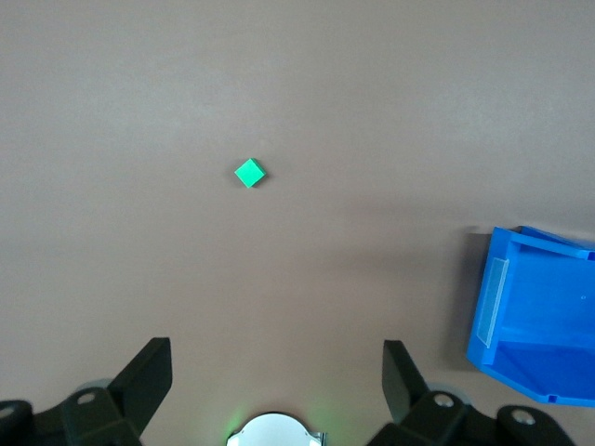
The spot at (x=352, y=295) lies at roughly 64.5 cm from the camera.
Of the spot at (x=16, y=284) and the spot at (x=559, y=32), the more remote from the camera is the spot at (x=16, y=284).
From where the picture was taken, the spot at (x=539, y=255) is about 63.0 cm away.
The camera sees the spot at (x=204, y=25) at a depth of 55.3 cm.
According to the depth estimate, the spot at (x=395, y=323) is 65.6 cm from the camera.
